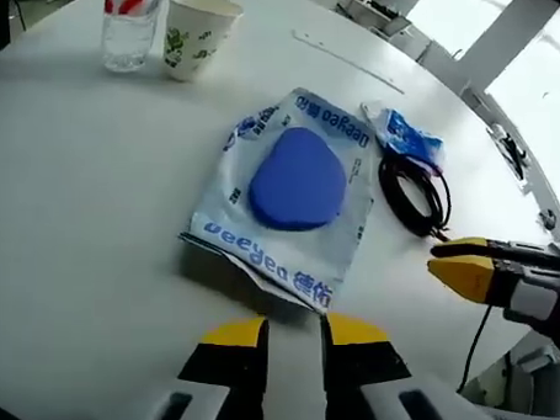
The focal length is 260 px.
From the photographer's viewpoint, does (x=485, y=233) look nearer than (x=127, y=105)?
No

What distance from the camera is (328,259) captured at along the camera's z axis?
0.18 metres

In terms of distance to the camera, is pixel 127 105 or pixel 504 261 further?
pixel 127 105

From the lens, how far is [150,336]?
0.379ft

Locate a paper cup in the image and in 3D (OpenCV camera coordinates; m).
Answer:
(196, 32), at (-0.074, -0.150, 0.176)

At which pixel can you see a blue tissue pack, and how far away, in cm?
(405, 139), 32.8 cm

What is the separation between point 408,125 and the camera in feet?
1.08

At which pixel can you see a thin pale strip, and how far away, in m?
(344, 57), 0.461 m

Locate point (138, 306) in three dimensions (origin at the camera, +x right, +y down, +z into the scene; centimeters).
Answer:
(-7.9, 5.3, 12.1)

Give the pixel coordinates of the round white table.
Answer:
(42, 195)

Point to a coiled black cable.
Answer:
(412, 189)

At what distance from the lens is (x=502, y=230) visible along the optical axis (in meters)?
0.40

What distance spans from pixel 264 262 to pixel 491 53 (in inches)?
134.83

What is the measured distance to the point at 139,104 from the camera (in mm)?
189

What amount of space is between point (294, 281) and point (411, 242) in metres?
0.15

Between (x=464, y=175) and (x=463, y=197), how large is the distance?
3.83 inches

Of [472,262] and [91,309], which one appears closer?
[91,309]

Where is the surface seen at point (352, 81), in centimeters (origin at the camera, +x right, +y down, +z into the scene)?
(12.3, -22.1, 39.6)

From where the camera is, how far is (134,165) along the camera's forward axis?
0.529ft

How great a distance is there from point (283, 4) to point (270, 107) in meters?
0.57

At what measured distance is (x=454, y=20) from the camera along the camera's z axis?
7.529 ft

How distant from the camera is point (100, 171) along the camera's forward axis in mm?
147
